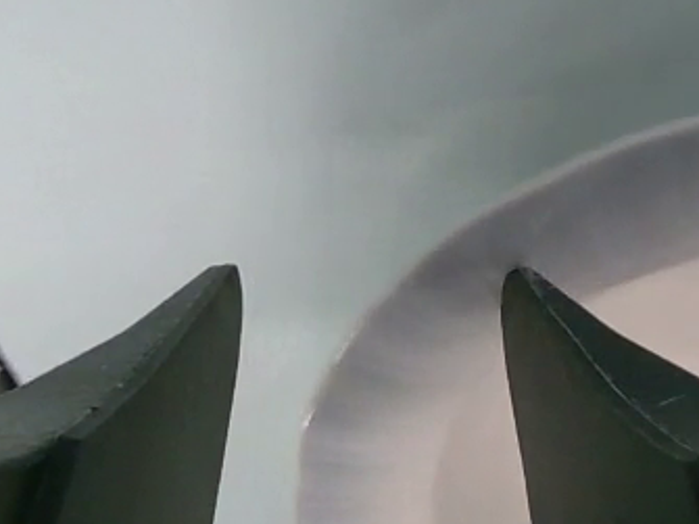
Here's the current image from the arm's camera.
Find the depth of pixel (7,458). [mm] 68
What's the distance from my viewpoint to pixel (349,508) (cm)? 20.3
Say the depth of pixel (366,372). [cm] 18.7
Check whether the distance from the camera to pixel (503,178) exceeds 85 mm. Yes.
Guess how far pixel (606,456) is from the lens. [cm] 8.5
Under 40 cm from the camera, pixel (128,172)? Yes.
